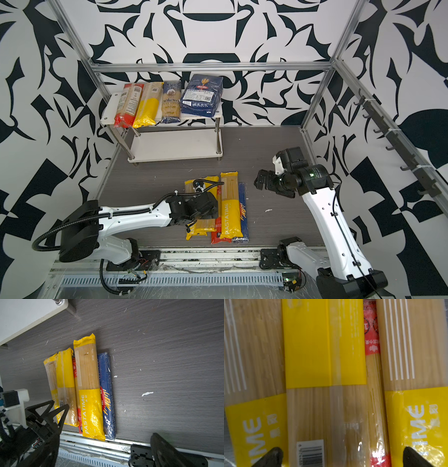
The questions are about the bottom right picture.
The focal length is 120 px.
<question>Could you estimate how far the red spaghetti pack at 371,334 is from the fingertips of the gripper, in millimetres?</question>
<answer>About 114 mm</answer>
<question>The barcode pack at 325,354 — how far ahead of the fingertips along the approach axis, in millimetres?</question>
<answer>About 50 mm</answer>
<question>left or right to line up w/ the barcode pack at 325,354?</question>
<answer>Left</answer>
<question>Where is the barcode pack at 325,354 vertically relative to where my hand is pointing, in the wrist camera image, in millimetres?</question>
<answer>Up: 60 mm</answer>
